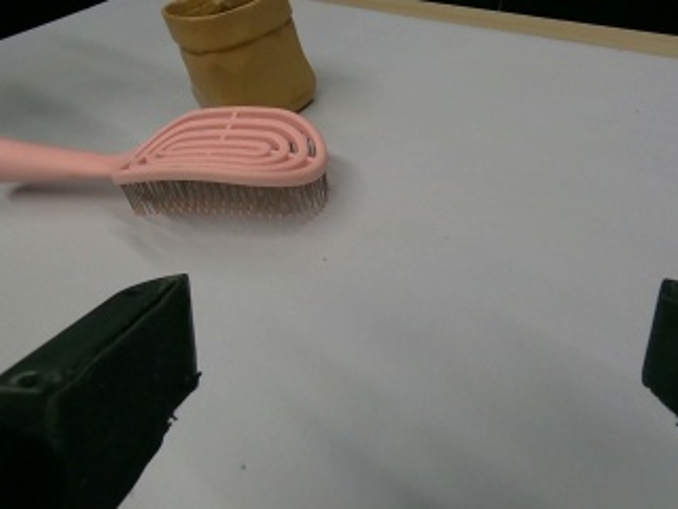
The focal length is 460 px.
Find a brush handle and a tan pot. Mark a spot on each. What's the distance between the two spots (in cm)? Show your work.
Brush handle: pixel (1, 160), depth ≈ 26.8 cm
Tan pot: pixel (246, 62), depth ≈ 28.4 cm
Offset in the image plane ≈ 15.4 cm
Depth offset = 28.4 − 26.8 = 1.6 cm
Total distance = √(offset in the image plane² + depth offset²) = √(15.4² + 1.6²) = 15.5 cm
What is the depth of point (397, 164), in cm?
27.3
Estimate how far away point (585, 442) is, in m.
0.15
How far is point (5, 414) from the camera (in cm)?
5.2
